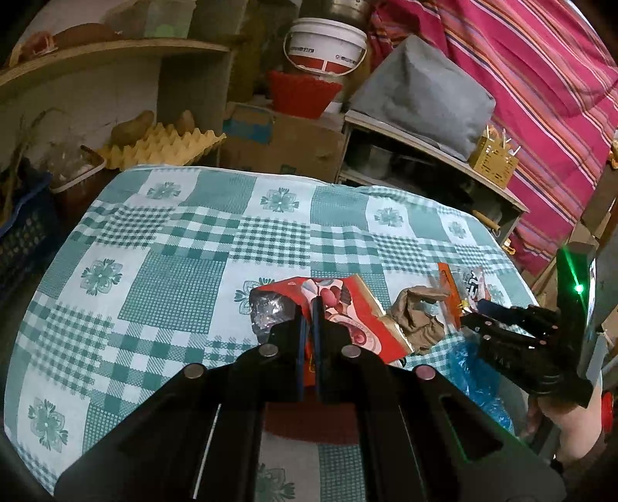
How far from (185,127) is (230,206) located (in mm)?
462

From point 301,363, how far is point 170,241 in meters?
0.20

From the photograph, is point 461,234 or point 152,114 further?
point 152,114

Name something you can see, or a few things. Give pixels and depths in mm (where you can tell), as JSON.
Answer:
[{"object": "crinkled blue plastic bag", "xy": [479, 382], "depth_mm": 144}, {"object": "counter", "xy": [174, 247], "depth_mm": 207}, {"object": "red foil snack packet", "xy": [348, 321]}]

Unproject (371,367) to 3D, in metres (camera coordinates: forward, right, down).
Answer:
(0.069, 0.021, 0.040)

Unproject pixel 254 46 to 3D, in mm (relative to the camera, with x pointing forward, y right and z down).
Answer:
(589, -185, -683)

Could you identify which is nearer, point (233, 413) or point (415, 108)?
point (233, 413)

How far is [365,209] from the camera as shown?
340 mm

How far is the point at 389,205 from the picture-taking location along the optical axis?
1.183 feet

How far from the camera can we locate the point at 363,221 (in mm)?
320

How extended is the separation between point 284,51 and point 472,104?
70.5cm

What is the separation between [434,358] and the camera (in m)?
0.18

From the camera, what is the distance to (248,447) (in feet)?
0.13

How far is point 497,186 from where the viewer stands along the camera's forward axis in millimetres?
633

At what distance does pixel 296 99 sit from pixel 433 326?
660 mm

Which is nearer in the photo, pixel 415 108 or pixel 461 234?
pixel 461 234

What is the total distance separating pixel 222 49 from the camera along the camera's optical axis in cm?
42.3

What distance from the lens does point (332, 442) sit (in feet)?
0.37
